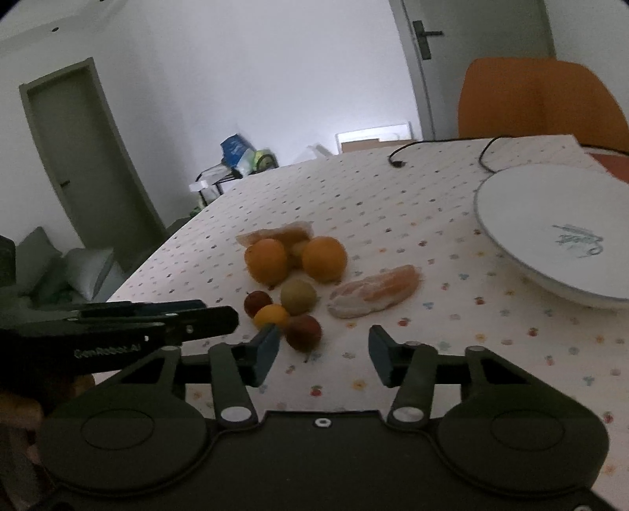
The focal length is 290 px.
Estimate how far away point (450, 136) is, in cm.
144.9
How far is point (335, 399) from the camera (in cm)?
15.7
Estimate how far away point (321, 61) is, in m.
1.427
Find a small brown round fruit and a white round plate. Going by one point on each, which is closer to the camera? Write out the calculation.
Small brown round fruit: pixel (256, 300), depth: about 22.9 cm
White round plate: pixel (560, 220), depth: about 20.8 cm
Depths: 20.8 < 22.9
Closer to the camera: white round plate
